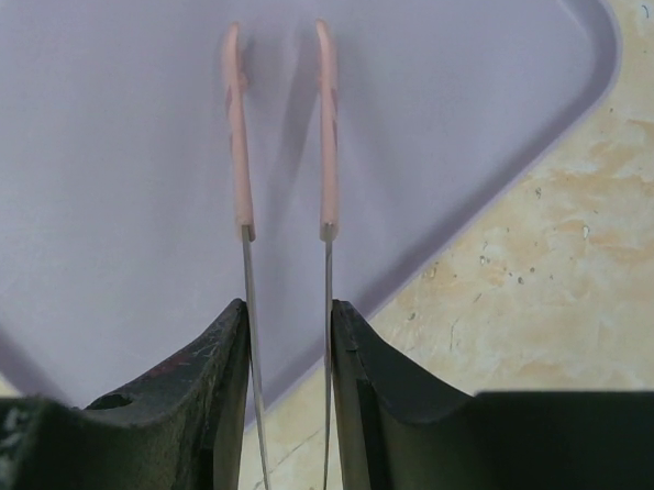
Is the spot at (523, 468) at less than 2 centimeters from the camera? No.
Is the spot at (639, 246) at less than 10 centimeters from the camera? No.
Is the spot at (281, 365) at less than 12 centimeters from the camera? No.
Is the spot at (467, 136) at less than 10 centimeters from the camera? No.
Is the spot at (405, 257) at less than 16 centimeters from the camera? No.
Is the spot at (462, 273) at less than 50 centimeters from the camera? Yes.
